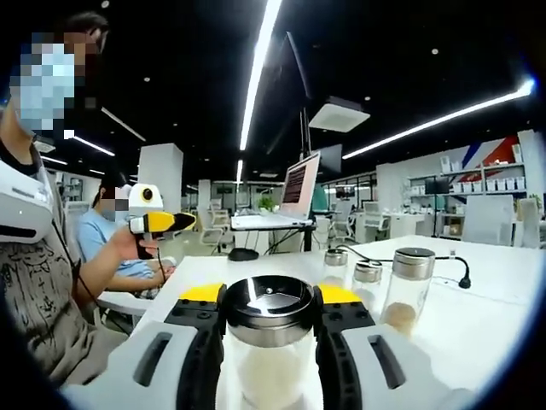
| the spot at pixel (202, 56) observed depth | 1631mm. |
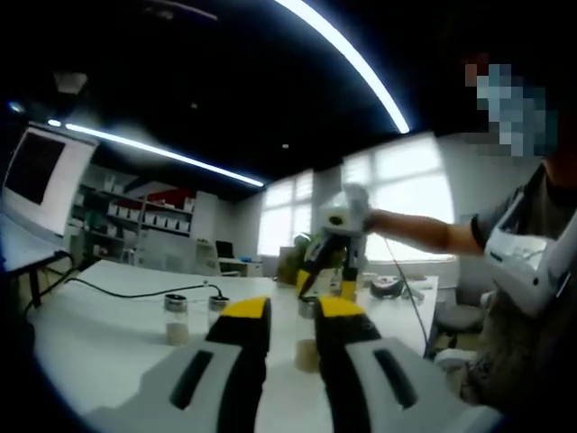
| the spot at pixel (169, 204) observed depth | 4344mm. |
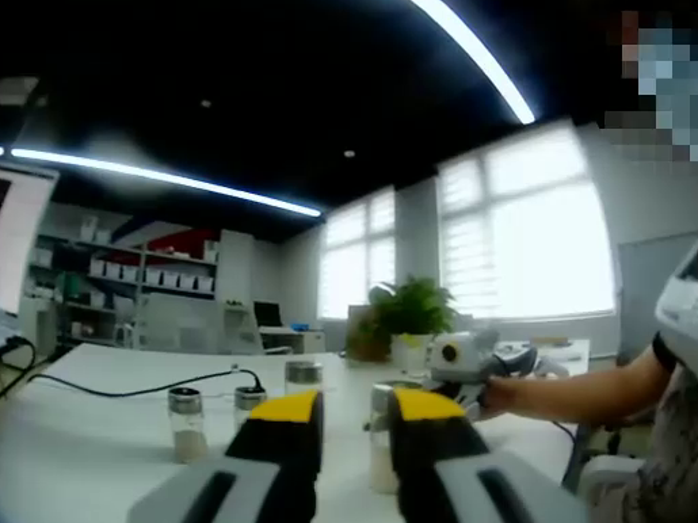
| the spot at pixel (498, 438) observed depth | 326mm. |
